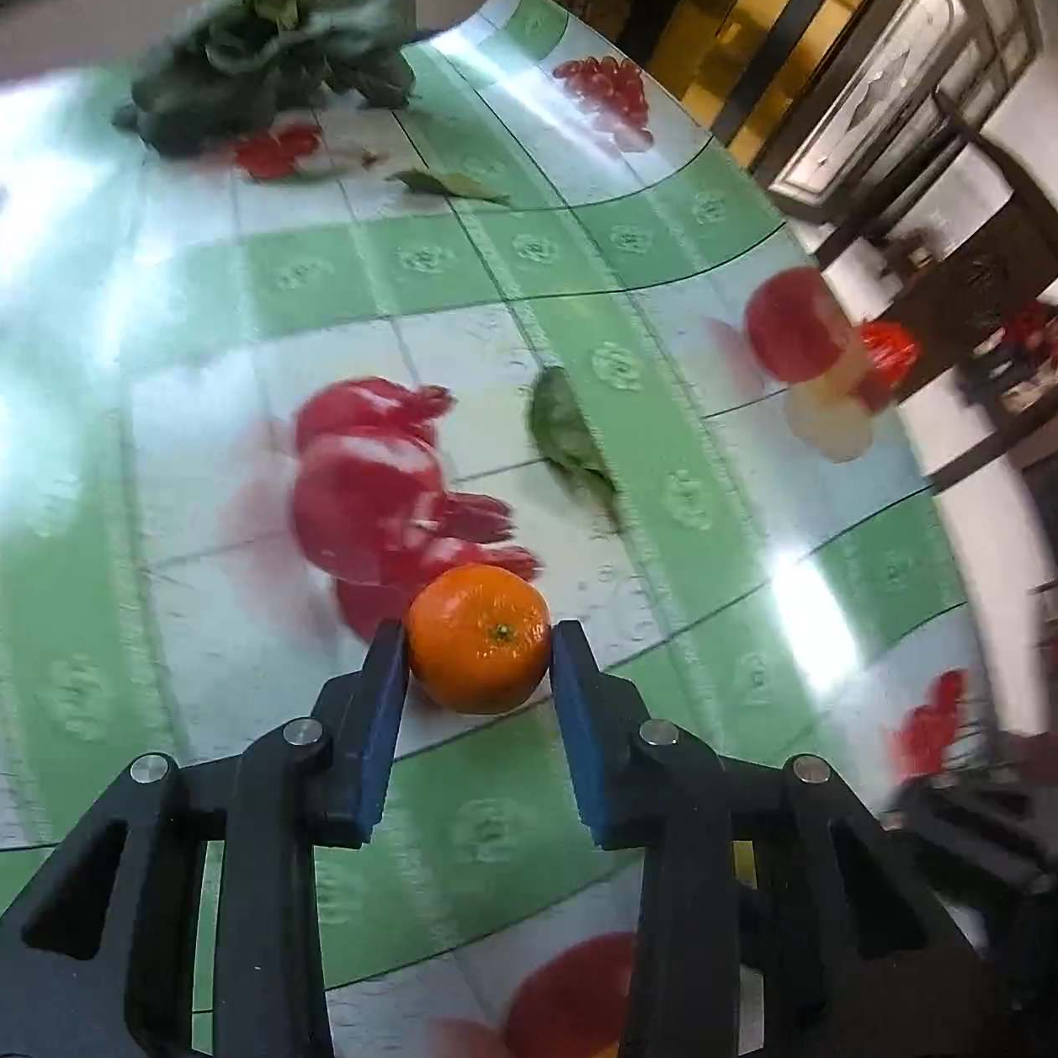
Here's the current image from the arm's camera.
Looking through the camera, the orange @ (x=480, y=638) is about 11.1 centimeters away.
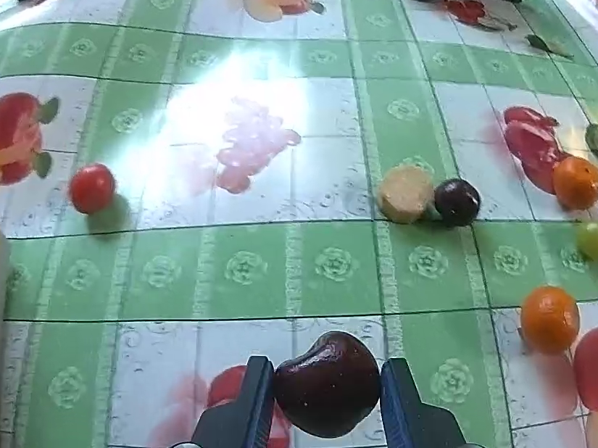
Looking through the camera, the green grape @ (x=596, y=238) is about 24.2 centimeters away.
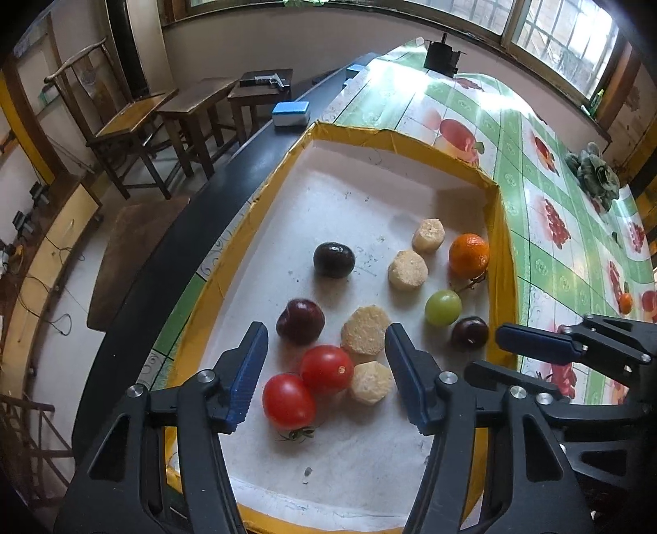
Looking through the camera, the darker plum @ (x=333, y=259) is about 16.5 centimeters away.
